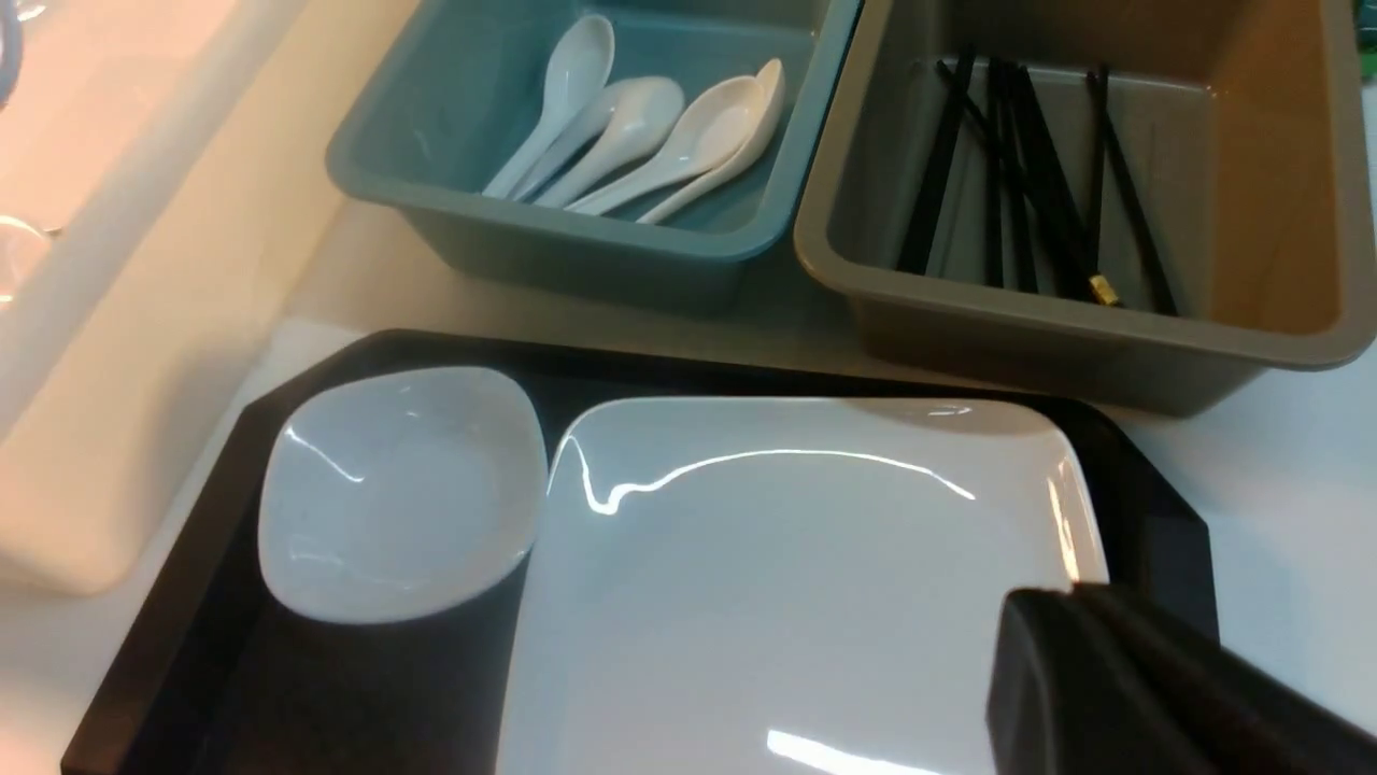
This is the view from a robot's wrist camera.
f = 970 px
- breadth of the small deep white dish at (403, 488): 0.126 m
